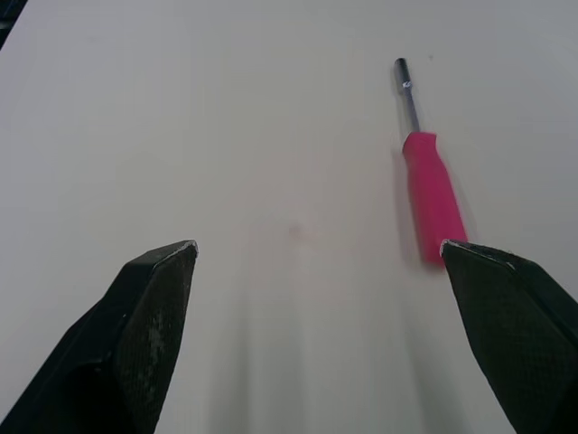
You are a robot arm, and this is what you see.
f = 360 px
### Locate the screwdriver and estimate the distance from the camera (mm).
x=432, y=193, 187 mm

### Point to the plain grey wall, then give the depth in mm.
I don't see a plain grey wall.

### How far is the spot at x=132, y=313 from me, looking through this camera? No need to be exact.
The camera is 61 mm from the spot at x=132, y=313.

